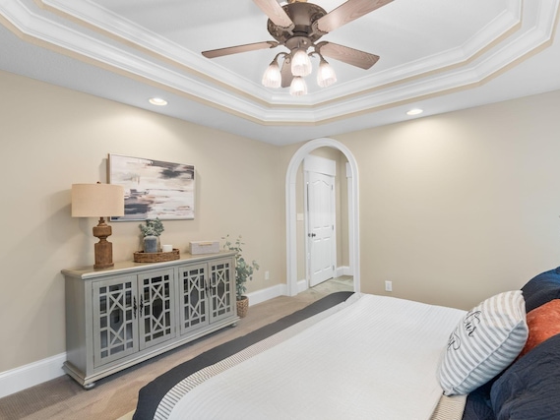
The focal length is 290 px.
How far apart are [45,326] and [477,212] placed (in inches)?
160

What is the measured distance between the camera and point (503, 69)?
7.66 ft

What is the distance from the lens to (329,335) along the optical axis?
1531mm

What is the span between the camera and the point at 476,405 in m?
1.05

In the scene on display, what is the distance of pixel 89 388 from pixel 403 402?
224 centimetres

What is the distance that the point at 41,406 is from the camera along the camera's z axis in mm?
1988

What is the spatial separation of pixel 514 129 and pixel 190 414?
3.52 meters

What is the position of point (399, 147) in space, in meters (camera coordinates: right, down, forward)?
(1.44, -0.76, 3.53)

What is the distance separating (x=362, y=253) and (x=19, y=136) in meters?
3.61

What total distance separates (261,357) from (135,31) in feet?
7.76

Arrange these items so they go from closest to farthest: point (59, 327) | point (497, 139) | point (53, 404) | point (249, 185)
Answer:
point (53, 404), point (59, 327), point (497, 139), point (249, 185)

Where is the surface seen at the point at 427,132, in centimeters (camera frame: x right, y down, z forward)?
(169, -89, 335)

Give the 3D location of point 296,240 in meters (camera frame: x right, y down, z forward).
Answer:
(0.26, 0.48, 4.60)

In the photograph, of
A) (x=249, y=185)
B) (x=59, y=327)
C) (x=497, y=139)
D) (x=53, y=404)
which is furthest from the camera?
(x=249, y=185)

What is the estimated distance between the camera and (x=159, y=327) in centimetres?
260

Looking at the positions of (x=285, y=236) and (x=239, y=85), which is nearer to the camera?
(x=239, y=85)

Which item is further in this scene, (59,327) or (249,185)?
(249,185)

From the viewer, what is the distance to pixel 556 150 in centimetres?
265

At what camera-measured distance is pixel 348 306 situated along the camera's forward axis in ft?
6.59

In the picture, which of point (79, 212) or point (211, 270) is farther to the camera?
point (211, 270)

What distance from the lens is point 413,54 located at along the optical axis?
101 inches

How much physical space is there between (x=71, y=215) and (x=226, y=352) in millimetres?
1946

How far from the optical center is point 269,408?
38.5 inches
